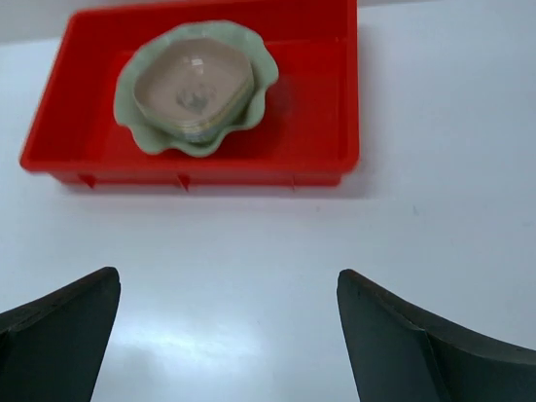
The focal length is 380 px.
Q1. Measured only along the gripper's pointing direction, how far away from the fingertips is the large pale green scalloped plate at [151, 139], in cm? Roughly is fine. Write numbers in words.
A1. Thirty-three centimetres.

Q2. How should I move, left or right, to get my gripper in line with the large pale green scalloped plate?
A2. Left.

